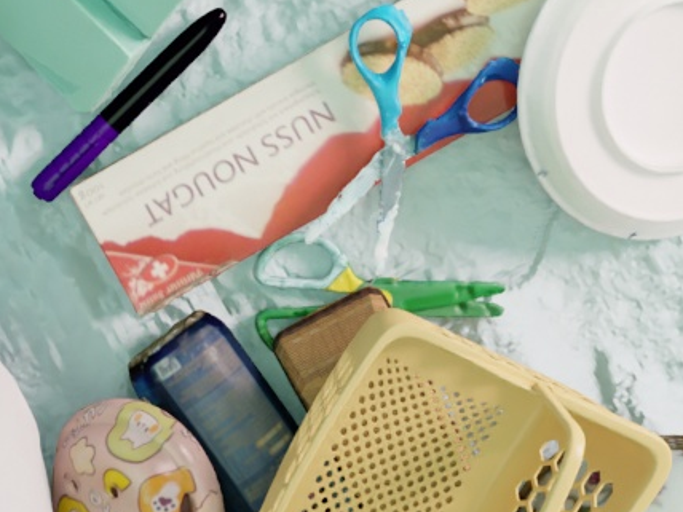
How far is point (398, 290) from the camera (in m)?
0.724
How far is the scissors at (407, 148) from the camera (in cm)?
68.6
